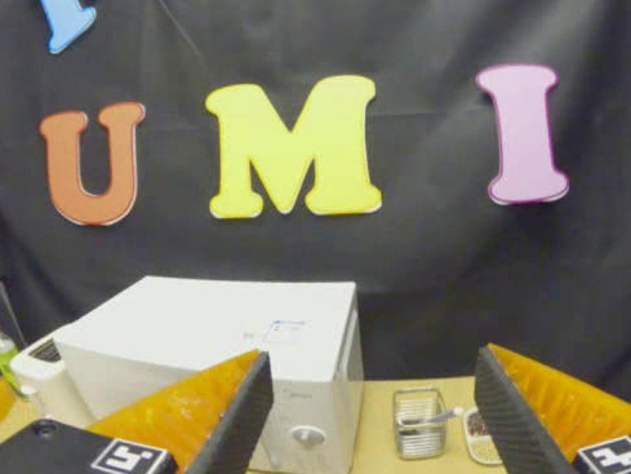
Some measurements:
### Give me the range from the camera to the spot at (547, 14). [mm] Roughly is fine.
668

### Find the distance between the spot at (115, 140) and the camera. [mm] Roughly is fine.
871

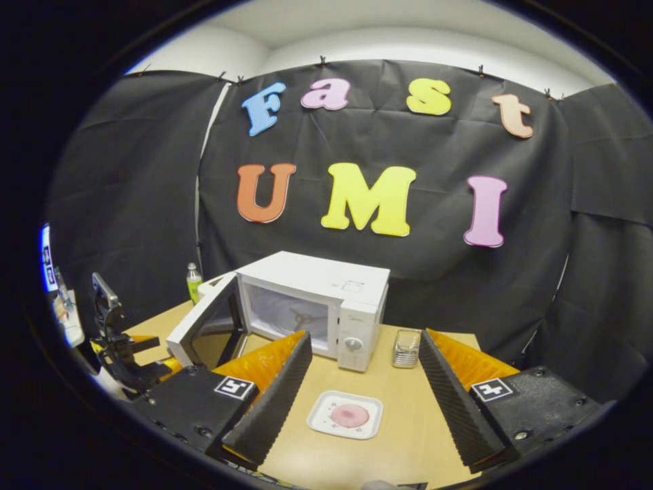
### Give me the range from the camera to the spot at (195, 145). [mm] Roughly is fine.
1001

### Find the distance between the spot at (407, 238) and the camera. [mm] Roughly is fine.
818

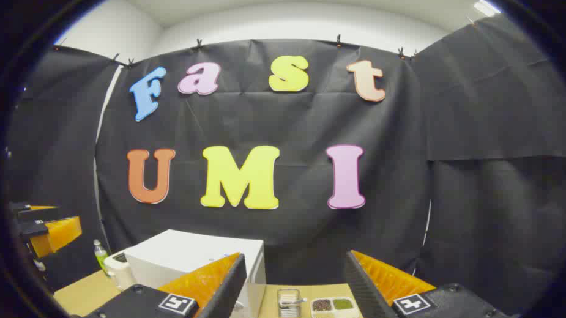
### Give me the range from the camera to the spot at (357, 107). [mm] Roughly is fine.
904

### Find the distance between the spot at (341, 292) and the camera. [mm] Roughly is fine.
569

